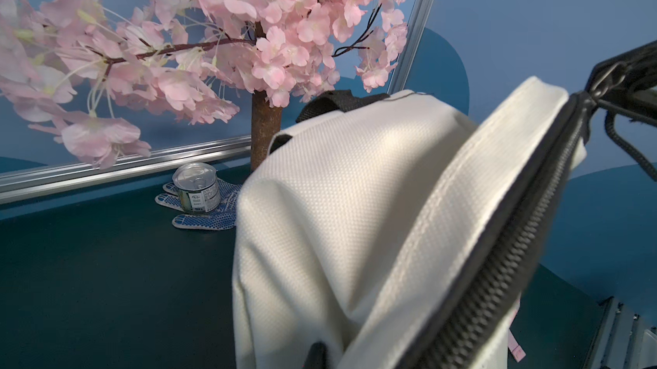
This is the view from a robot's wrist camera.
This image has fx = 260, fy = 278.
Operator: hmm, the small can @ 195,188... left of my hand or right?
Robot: left
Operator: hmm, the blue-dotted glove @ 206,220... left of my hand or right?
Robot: left
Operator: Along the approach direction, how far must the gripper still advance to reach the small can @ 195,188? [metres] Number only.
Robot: 0.342
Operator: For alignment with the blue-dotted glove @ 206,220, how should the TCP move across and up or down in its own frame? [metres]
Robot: 0.234 to the left, 0.166 down
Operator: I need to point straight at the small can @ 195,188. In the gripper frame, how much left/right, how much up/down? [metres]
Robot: 0.245 to the left, 0.112 down
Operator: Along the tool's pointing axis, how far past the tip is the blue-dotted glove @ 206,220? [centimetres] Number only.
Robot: 33.0
